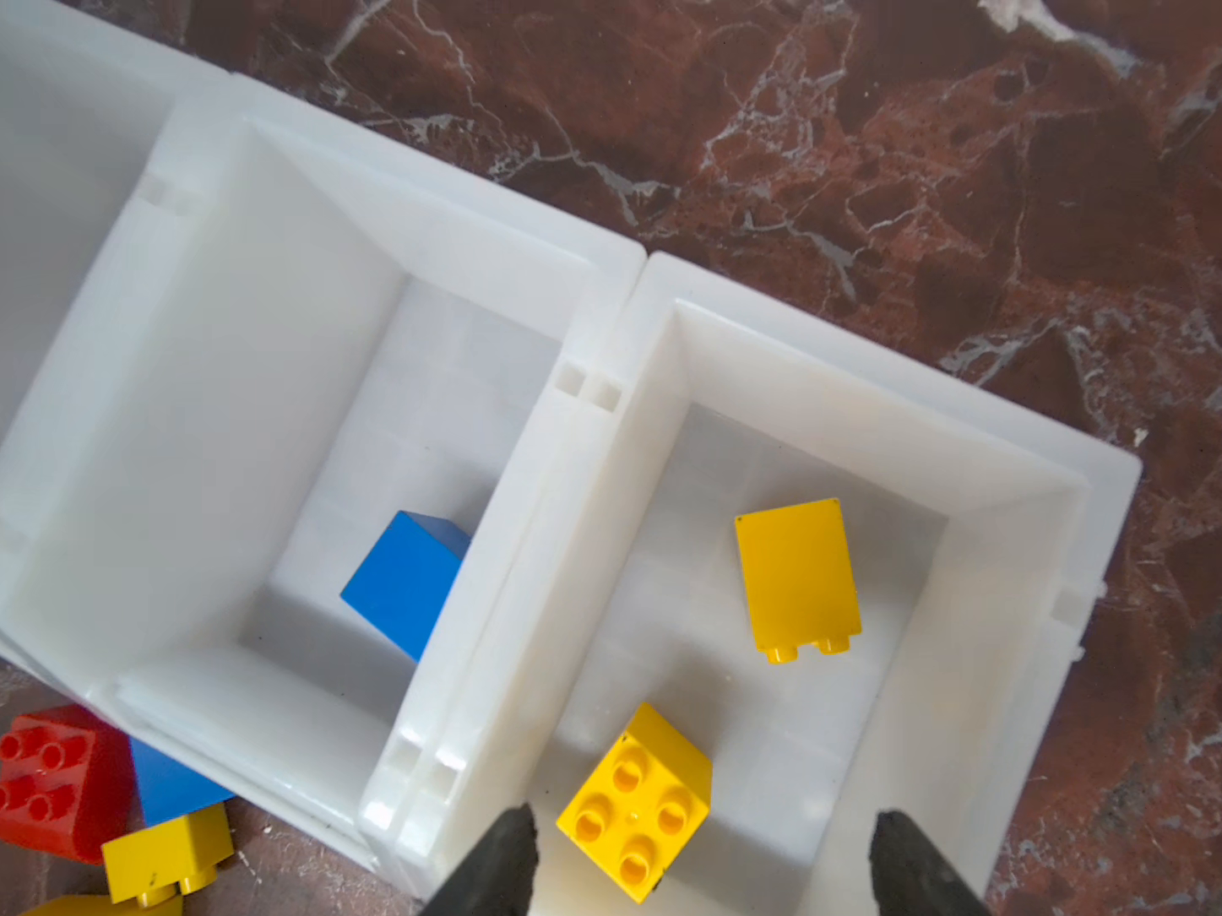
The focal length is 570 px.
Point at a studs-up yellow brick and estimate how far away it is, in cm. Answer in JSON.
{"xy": [640, 807], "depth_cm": 16.0}
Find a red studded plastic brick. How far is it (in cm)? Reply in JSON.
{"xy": [60, 796], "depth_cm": 19.4}
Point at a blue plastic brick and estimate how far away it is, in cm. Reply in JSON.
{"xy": [398, 588], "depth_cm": 17.9}
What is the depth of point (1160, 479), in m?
0.201
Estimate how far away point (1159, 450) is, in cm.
20.2
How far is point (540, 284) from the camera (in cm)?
16.5
